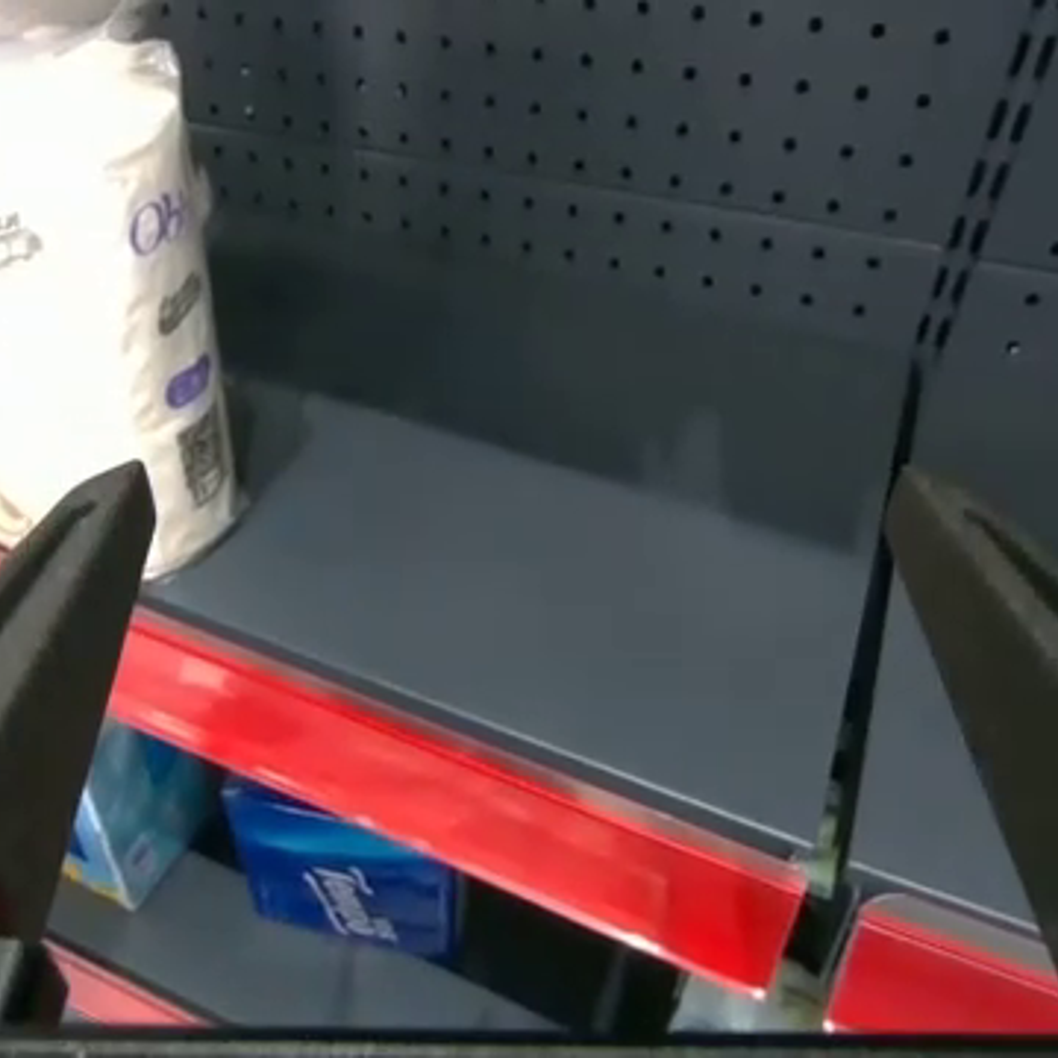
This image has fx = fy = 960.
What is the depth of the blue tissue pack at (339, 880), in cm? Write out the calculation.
Physical size: about 14.2 cm
Opposite edges: (235, 840), (457, 926)
Size in pixels = sqrt((457 - 235)^2 + (926 - 840)^2) = 238 px
Distance from the camera = focal length * physical size / size in pixels = 960 * 14.2 / 238 = 57.3 cm
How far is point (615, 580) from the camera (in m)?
0.358
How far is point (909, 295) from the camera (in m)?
0.464
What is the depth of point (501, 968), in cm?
59.4
